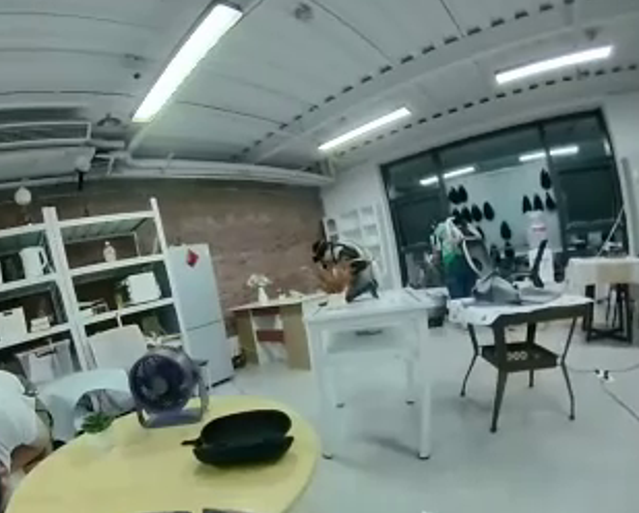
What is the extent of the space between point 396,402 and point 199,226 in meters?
3.00

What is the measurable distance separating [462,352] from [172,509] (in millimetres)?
3231

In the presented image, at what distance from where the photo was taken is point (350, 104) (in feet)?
12.14

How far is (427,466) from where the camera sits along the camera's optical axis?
4.489 feet

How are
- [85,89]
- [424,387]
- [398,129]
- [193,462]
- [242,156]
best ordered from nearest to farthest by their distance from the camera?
[193,462] < [424,387] < [85,89] < [242,156] < [398,129]

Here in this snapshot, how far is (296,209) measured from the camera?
5493mm

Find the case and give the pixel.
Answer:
[245, 435]

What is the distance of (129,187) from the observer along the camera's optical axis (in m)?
3.16

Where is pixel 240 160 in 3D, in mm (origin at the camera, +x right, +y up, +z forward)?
(-1067, 1438, 4638)

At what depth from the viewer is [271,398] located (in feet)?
8.08

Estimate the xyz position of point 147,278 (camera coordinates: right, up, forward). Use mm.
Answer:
(-1498, -130, 2523)

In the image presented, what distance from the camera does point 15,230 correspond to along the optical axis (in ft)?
5.49

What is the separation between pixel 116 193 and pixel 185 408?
323.2 centimetres

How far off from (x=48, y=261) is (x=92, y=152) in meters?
1.12

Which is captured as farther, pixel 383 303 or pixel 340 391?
pixel 340 391

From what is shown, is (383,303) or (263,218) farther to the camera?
(263,218)

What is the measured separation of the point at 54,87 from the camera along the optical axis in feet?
6.09

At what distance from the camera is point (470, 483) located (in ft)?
3.96
